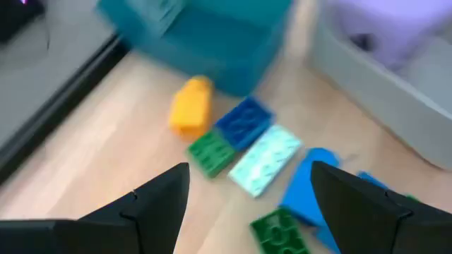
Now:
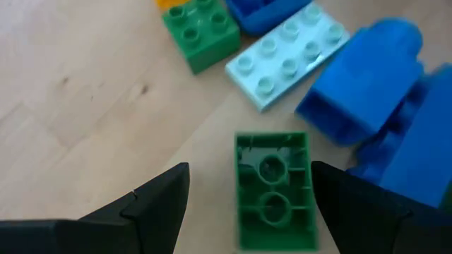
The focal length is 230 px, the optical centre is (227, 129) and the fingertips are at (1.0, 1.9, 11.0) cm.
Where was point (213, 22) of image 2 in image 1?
[217, 151]
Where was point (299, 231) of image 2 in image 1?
out of view
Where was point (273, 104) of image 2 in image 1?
[262, 192]
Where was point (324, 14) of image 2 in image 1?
[282, 131]
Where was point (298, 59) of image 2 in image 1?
[271, 162]
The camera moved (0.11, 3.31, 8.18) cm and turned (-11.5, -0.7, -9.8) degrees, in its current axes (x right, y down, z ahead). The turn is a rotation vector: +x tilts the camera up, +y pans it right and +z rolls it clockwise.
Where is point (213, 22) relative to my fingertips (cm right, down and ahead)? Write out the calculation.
Same point in image 1: (217, 151)
Lens distortion: small
With the camera's turn undone = (217, 151) rotated by (11.5, 0.7, 9.8) degrees = (220, 103)
Parallax in y = 103 - 22 = 81 px
Pixels from centre = 103 - 129 = -26 px
Depth = (focal length × move down - pixels from centre × move ahead) / parallax = (230 × 3.31 - (-26) × 8.18) / 81 = (761.3 - (-212.68)) / 81 = 973.98 / 81 = 12.0 cm
Right of the camera = (x - centre x) × depth / focal length = (213 - 227) × 12.0 / 230 = -0.7 cm
Down from the camera = (y - centre y) × depth / focal length = (22 - 129) × 12.0 / 230 = -5.6 cm
From the fingertips = (right, down, depth) - fingertips = (-0.7, -5.6, 12.0) - (1.0, 1.9, 11.0) = (-1.7, -7.5, 1.0) cm
Would closing now pinch that exact spot? no
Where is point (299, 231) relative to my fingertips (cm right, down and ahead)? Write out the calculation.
Same point in image 1: out of view, so can't triangulate
Depth ≈ 9.2 cm
Right of the camera = (x - centre x) × depth / focal length = (299 - 227) × 9.2 / 230 = 2.9 cm
Down from the camera = (y - centre y) × depth / focal length = (231 - 129) × 9.2 / 230 = 4.1 cm
From the fingertips = (right, down, depth) - fingertips = (2.9, 4.1, 9.2) - (1.0, 1.9, 11.0) = (1.9, 2.2, -1.8) cm
Would closing now pinch that exact spot? maybe
